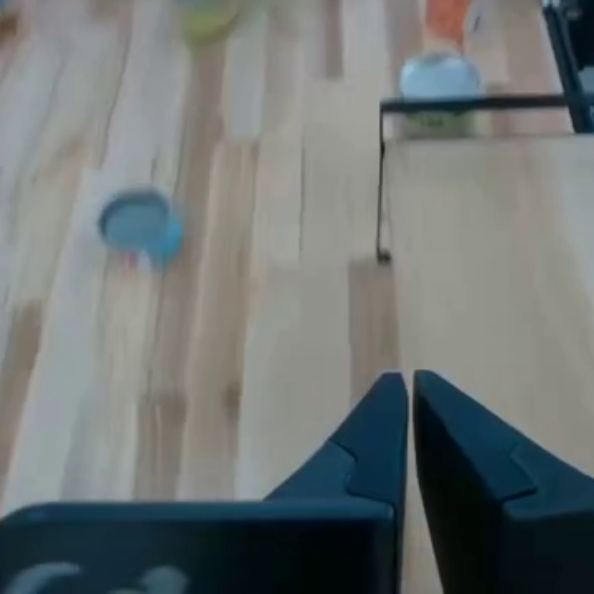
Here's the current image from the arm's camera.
**Question:** the blue-labelled can at <142, 230> broader than 5 centimeters
Write 1 for yes and 0 for no.
**Answer:** 1

**Question:** Guess how far the blue-labelled can at <142, 230> is from the lens. Use cm. Leave out the unit.
**Answer:** 47.1

